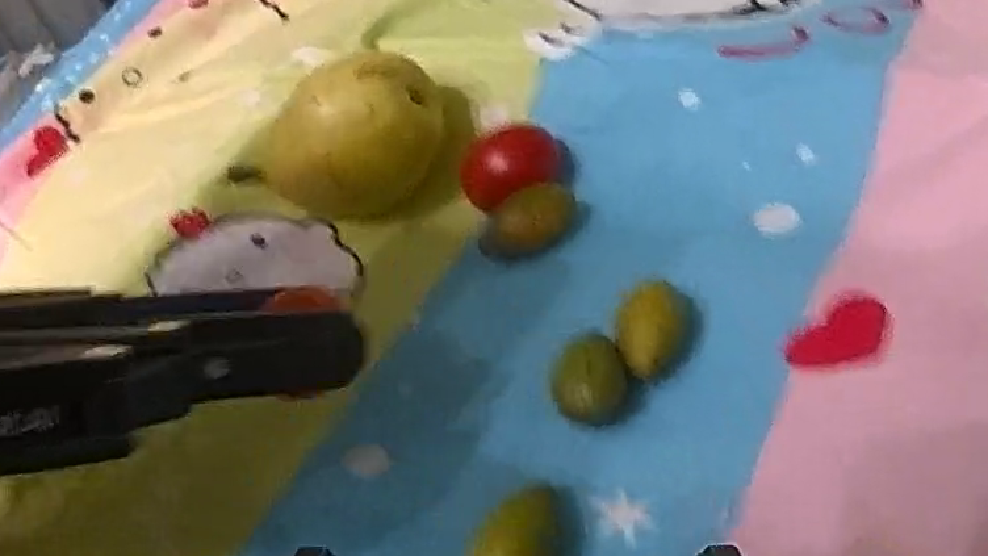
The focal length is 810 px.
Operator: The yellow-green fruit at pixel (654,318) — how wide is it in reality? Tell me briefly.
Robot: Width-wise, the yellow-green fruit at pixel (654,318) comes in at 0.9 inches.
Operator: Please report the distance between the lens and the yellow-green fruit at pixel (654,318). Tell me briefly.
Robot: From the viewpoint of this photo, the yellow-green fruit at pixel (654,318) is 8.1 inches away.
